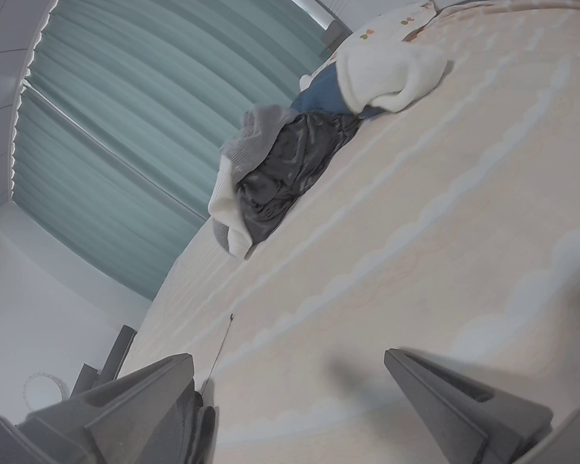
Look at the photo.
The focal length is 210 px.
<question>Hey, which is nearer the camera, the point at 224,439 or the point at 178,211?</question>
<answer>point at 224,439</answer>
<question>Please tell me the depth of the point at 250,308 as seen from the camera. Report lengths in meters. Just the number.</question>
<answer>0.22</answer>
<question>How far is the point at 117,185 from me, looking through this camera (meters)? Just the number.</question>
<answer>1.54</answer>
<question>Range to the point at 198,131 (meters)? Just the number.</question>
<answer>1.41</answer>
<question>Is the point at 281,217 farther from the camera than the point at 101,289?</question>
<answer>no</answer>
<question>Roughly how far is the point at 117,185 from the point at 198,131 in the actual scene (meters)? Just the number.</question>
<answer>0.94</answer>
